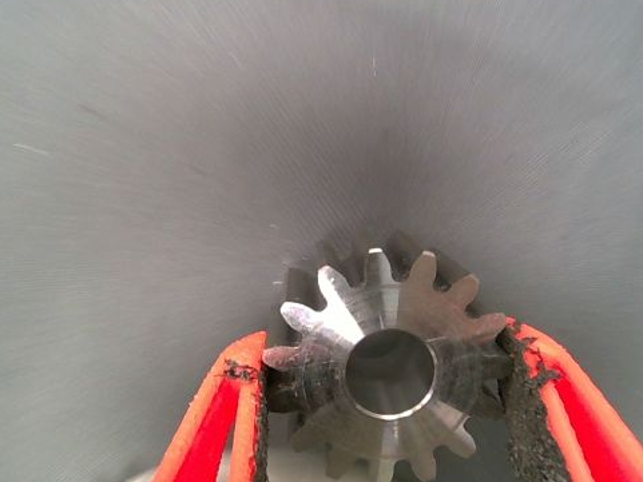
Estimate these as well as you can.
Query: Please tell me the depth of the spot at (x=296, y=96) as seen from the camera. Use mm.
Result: 96mm
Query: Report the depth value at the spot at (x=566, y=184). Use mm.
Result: 102mm
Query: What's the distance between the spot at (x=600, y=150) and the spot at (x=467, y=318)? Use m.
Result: 0.050m
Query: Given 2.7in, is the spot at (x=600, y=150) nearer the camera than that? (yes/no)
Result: no
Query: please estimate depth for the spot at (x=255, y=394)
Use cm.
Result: 8.1cm
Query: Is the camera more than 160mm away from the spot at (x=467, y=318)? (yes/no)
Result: no
